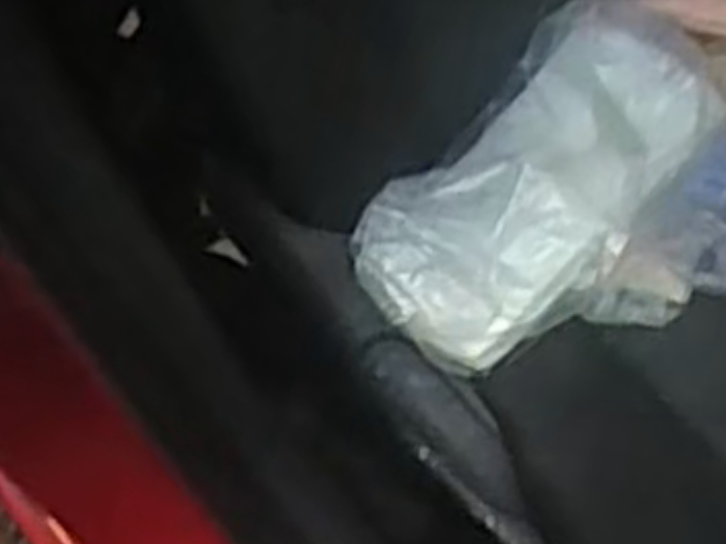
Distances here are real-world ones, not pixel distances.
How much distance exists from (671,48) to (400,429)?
0.869 feet

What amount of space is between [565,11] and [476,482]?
10.44 inches

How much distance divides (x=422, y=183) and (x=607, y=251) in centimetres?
10.3

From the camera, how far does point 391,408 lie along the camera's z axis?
82.2cm

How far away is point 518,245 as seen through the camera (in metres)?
0.751

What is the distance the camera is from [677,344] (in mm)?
756

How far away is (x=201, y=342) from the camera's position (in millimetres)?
711

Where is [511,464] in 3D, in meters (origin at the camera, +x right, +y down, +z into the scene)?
(0.079, 0.103, 0.766)

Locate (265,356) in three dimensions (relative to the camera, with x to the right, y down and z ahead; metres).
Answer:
(-0.057, 0.052, 0.886)

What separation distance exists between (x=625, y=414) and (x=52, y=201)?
0.292 metres

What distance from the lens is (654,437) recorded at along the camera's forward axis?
70.4 cm

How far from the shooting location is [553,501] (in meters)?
0.712

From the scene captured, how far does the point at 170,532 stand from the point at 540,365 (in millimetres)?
216

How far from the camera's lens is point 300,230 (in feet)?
2.616

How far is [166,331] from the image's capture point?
27.67 inches

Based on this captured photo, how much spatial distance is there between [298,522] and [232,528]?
3.6 centimetres

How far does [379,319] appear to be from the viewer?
79.3 cm

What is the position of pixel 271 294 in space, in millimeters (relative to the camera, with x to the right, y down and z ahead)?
(-51, 14, 850)
